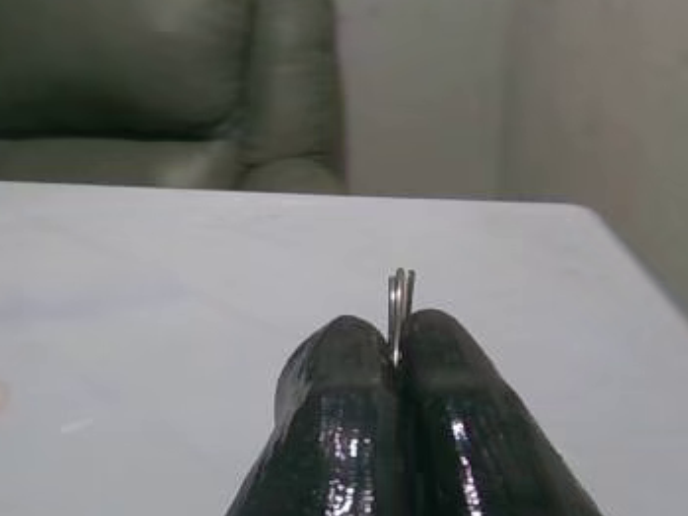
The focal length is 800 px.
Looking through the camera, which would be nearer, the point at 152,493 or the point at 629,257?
the point at 152,493

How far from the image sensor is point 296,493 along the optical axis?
6.4 cm

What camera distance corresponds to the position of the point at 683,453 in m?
0.357

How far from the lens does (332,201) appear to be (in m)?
0.849

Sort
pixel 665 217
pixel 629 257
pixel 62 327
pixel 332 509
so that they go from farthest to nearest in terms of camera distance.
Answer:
pixel 665 217, pixel 629 257, pixel 62 327, pixel 332 509

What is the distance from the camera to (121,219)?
0.798 metres

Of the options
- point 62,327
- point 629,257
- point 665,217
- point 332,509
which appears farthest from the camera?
point 665,217

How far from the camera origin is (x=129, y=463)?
338 millimetres

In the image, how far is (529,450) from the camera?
0.227 ft

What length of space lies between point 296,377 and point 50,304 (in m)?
0.447

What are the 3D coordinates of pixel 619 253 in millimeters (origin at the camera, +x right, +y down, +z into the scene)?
(219, -4, 645)

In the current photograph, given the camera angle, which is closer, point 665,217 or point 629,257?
point 629,257

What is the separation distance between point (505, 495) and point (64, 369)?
1.270 feet

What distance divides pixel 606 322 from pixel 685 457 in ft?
0.479

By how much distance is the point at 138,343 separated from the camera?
1.470 ft

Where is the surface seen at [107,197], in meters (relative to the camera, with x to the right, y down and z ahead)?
(-0.256, -0.065, 0.859)

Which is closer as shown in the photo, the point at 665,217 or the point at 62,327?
the point at 62,327

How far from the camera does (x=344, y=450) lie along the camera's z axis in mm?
67

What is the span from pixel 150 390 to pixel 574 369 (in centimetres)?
22.5

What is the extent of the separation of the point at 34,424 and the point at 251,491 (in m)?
0.331

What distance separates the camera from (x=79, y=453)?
0.342 meters

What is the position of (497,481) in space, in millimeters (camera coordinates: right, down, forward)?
(13, 18, 66)
